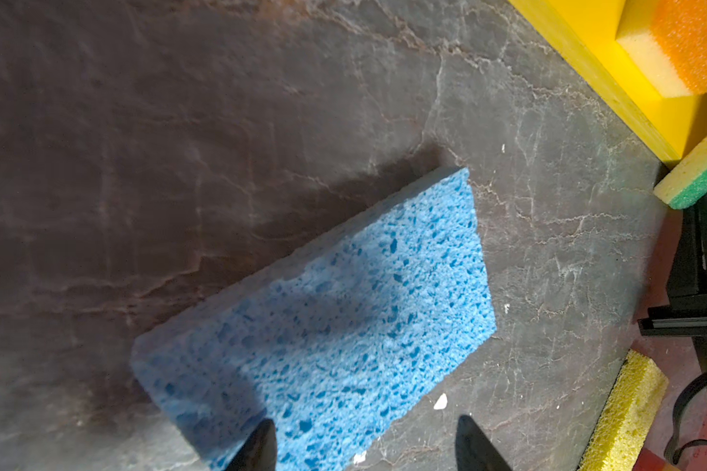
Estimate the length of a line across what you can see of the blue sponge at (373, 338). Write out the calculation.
Real size ≈ 11.9 cm
Endpoints: (190, 444), (486, 274)
Size in pixels = √((486 - 190)² + (444 - 274)²) = 341 px
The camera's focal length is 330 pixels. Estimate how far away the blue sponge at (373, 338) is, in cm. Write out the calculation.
Distance from the camera = focal length × real size / size in pixels = 330 × 11.9 / 341 = 11.5 cm
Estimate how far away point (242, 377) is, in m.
0.094
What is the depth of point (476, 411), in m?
0.185
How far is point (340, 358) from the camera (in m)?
0.111
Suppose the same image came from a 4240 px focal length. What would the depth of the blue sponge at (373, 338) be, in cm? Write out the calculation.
Distance from the camera = focal length × real size / size in pixels = 4240 × 11.9 / 341 = 148.0 cm
